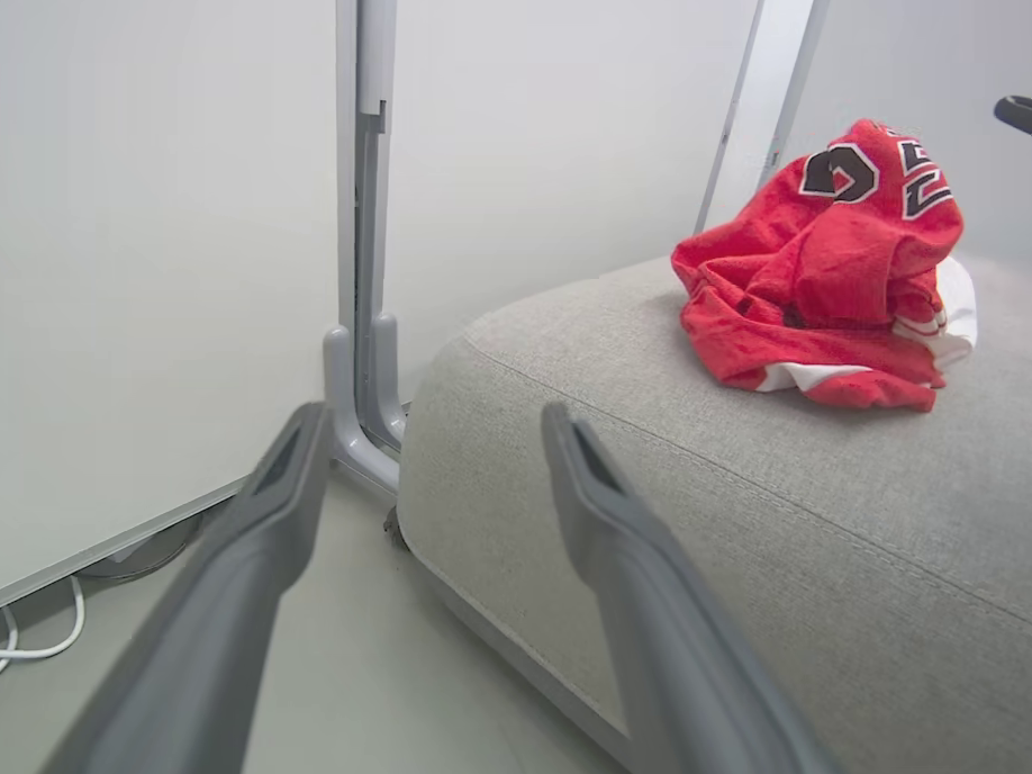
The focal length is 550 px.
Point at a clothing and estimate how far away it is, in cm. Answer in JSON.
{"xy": [826, 273], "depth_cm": 33.1}
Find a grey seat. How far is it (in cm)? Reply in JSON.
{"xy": [860, 510], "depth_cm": 29.0}
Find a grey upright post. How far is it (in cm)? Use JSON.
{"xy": [368, 217], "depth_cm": 68.1}
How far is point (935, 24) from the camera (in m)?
0.89
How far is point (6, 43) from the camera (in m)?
0.37
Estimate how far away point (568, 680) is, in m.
0.42
